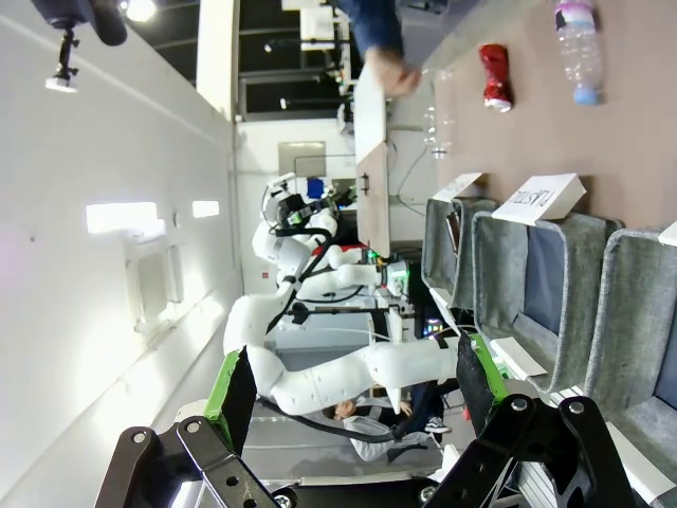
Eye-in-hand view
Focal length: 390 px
**Question:** What is the depth value of the spot at pixel (614, 352)?
[A] 16.0 cm
[B] 56.8 cm
[C] 30.2 cm
**Answer:** C

**Question:** Is the spot at pixel (588, 315) more remote from the camera than the spot at pixel (611, 389)?
[A] Yes
[B] No
**Answer:** A

**Question:** what's the gap in depth from the spot at pixel (583, 242) to the spot at pixel (215, 38)
[A] 247.4 cm
[B] 399.4 cm
**Answer:** B

